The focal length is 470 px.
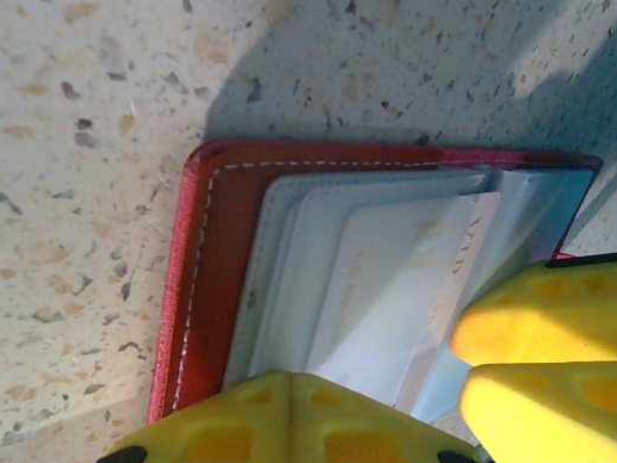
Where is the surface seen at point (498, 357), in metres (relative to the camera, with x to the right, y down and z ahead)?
(0.056, 0.037, 0.139)

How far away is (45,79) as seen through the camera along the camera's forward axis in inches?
1.90

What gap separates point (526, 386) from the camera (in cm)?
10.6

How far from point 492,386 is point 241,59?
0.091 metres

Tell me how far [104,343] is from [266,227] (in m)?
0.031

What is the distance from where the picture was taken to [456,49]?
0.302ft

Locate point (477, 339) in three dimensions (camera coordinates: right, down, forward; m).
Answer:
(0.049, 0.031, 0.138)

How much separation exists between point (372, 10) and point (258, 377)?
0.218ft

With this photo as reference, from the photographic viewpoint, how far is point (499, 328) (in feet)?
0.444

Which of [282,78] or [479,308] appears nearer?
[282,78]

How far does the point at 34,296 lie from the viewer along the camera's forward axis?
59 mm

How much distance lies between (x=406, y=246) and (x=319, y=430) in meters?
0.047

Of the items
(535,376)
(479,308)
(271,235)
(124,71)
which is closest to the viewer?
(124,71)

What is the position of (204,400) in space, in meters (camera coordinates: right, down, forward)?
(-0.017, 0.028, 0.076)

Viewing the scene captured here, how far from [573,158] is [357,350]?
10.3 cm

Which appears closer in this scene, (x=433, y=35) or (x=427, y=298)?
(x=433, y=35)

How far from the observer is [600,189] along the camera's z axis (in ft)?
0.659

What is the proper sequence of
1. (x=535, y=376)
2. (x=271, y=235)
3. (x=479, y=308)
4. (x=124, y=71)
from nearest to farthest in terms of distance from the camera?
(x=124, y=71)
(x=271, y=235)
(x=535, y=376)
(x=479, y=308)

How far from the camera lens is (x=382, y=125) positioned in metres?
0.089

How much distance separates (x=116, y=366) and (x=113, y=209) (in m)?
0.029

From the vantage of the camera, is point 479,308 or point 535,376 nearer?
point 535,376

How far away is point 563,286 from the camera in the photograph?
0.462ft

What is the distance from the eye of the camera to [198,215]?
0.218ft
